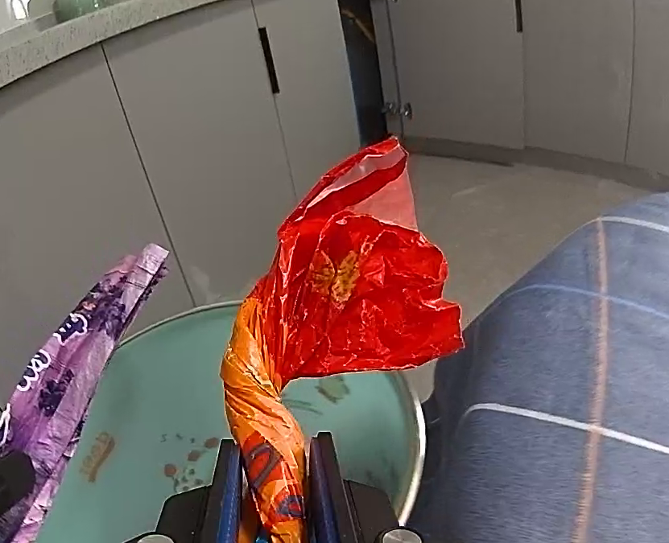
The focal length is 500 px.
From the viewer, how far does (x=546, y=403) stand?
7.99 inches

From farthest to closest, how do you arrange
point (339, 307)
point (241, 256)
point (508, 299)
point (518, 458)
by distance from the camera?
point (241, 256) > point (508, 299) > point (518, 458) > point (339, 307)

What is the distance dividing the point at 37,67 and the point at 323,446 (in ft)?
1.958

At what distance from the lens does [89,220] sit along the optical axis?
25.22 inches

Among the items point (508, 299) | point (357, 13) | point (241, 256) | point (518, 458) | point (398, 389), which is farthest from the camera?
point (357, 13)

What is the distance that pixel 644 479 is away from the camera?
16.5 centimetres

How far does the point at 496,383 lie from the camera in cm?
21.9

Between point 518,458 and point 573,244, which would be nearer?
point 518,458

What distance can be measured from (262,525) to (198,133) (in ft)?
2.658

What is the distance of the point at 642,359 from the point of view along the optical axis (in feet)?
0.707

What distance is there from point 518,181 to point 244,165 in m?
1.056

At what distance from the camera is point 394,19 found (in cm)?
155.7

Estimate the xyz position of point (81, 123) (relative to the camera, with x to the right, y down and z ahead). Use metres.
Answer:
(-0.334, -0.211, 0.594)

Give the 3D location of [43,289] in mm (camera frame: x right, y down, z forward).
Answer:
(-386, 16, 583)

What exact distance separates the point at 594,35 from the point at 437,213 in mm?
810

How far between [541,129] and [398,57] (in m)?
0.550

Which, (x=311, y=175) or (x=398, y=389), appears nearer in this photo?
(x=398, y=389)

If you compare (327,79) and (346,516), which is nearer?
(346,516)

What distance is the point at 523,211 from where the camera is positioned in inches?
58.43

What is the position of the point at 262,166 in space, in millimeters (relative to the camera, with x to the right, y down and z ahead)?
(-145, -222, 1017)

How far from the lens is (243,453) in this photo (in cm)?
10.9

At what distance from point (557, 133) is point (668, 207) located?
4.661 feet

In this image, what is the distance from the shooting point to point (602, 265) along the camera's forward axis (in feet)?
0.900
